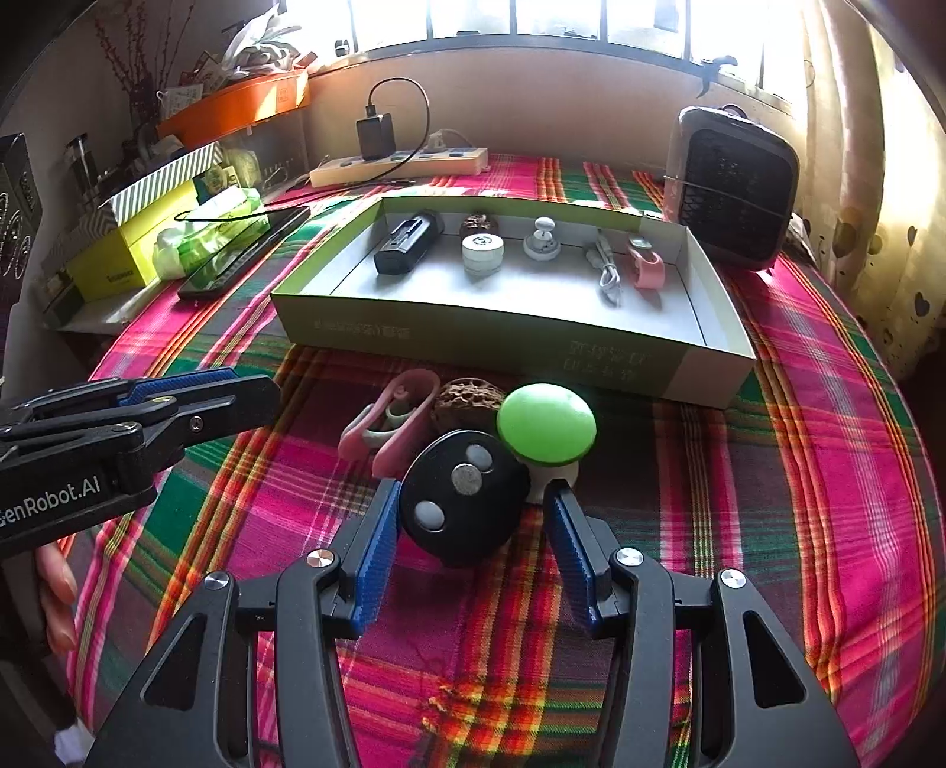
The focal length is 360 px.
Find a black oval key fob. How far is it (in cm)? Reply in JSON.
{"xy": [465, 491], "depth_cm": 11.1}
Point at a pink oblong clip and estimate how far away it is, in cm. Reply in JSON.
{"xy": [392, 459], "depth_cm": 13.0}
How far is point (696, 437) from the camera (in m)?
0.14
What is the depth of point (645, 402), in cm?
15.7
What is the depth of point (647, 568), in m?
0.07
